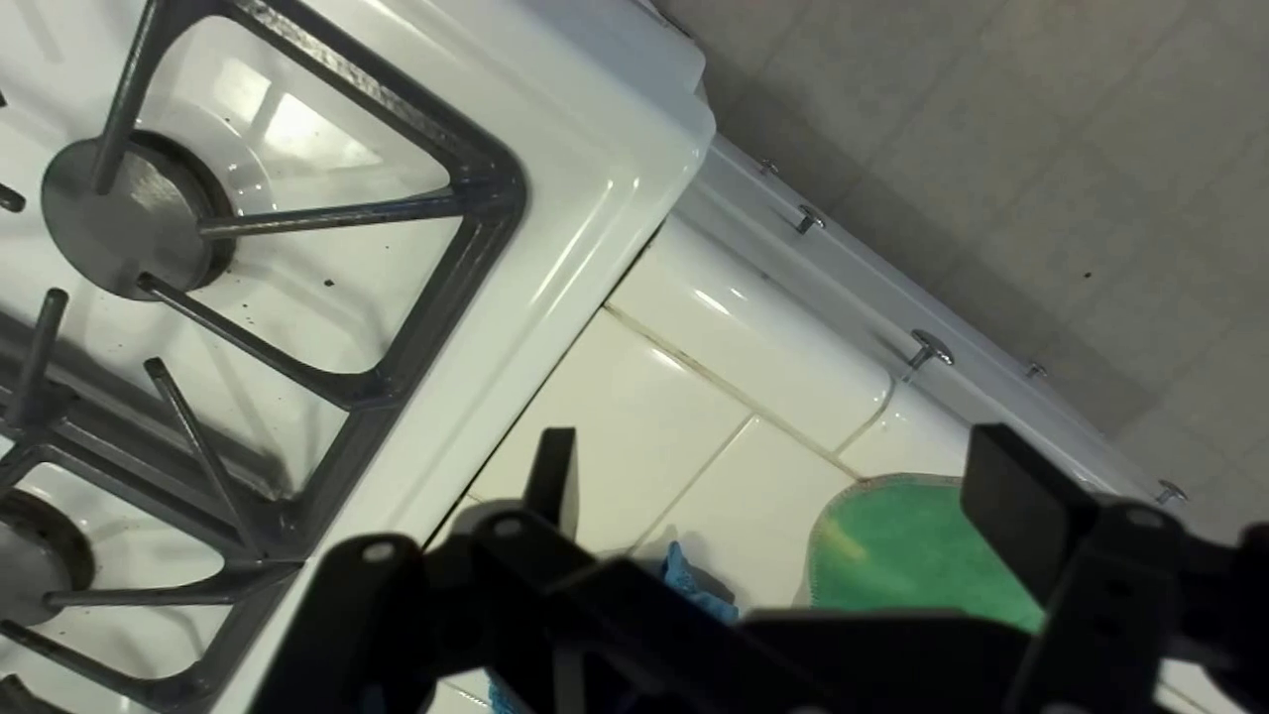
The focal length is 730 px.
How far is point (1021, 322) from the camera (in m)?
1.307
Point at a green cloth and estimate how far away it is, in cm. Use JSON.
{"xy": [900, 553], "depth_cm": 33.4}
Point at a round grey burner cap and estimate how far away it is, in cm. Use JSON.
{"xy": [125, 231], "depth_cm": 30.0}
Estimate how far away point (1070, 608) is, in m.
0.088
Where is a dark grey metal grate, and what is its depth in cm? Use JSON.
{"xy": [81, 424], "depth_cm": 33.7}
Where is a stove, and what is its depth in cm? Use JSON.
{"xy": [328, 224], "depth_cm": 26.9}
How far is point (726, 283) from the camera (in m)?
0.296
